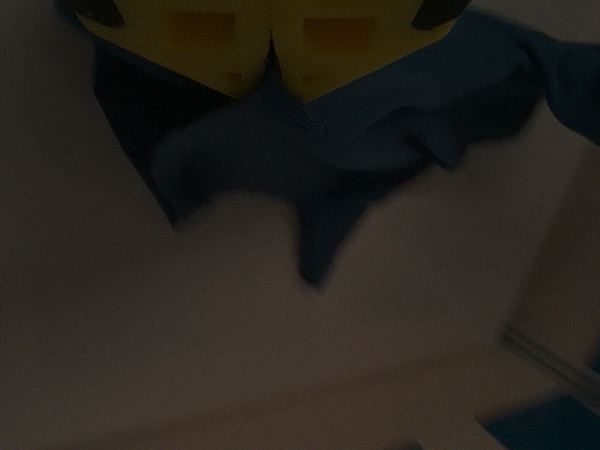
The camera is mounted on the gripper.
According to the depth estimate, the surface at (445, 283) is 702 millimeters from the camera.
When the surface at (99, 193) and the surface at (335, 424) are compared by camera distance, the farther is the surface at (335, 424).
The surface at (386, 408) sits 638 millimeters from the camera.
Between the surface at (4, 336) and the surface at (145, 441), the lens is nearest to the surface at (4, 336).
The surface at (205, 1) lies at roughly 59 millimeters from the camera.
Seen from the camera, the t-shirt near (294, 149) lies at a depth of 431 millimeters.
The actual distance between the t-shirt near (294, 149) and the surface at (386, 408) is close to 409 millimeters.
